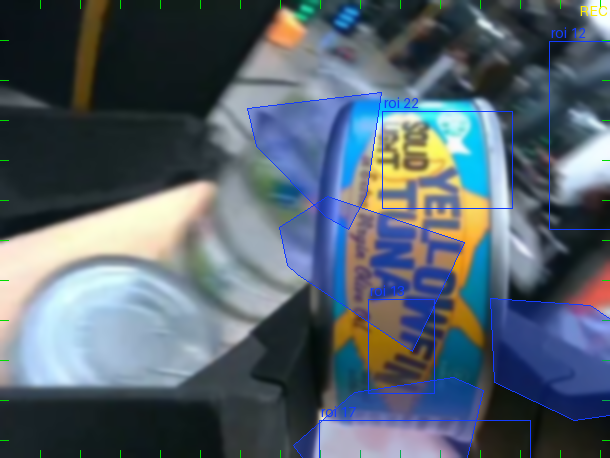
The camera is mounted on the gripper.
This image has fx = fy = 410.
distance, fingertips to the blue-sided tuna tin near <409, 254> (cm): 4.2
